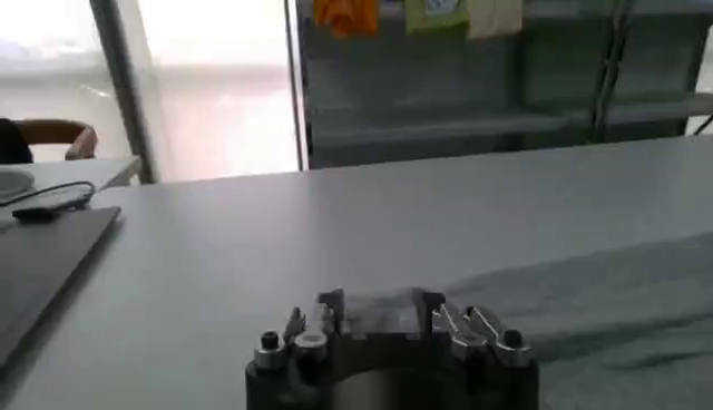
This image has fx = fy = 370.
How do the shirt at [602, 301] and the spot at pixel [625, 387] compare, which is closer to the camera? Format: JSON
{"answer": "spot at pixel [625, 387]"}
